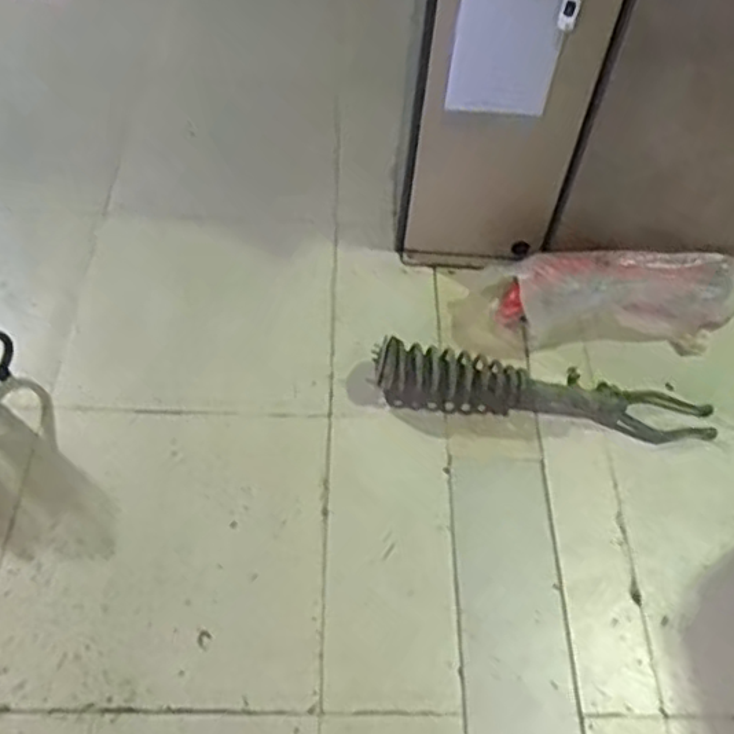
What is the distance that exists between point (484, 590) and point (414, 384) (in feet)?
1.424

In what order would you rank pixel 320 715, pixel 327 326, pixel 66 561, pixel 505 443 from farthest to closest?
pixel 327 326 → pixel 505 443 → pixel 66 561 → pixel 320 715

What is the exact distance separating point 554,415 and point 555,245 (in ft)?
1.418

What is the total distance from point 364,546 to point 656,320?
841mm

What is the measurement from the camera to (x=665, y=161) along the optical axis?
1.699 m

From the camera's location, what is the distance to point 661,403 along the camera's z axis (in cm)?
170.1

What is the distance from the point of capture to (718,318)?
5.864ft

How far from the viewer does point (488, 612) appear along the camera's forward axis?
1.449 meters

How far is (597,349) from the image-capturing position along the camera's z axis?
5.830 ft

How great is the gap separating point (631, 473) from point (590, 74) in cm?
79.0

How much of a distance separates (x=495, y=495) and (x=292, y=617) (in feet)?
1.503

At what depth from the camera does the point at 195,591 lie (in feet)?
4.695

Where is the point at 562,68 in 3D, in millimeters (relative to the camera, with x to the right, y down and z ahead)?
(376, -573, 1513)

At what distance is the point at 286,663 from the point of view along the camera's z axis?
1.381 meters

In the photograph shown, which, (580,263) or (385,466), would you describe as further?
(580,263)

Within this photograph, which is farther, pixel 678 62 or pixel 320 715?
pixel 678 62

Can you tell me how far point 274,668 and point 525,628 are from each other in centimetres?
44.4

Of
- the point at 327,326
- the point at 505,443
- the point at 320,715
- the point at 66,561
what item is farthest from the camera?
the point at 327,326

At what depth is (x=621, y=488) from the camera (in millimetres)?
1599

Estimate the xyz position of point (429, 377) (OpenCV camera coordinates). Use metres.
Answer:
(0.131, 0.021, 1.674)

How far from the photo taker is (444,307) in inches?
72.19

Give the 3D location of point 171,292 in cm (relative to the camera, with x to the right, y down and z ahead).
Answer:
(-44.8, -17.2, 183.2)

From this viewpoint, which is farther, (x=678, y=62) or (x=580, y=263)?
(x=580, y=263)
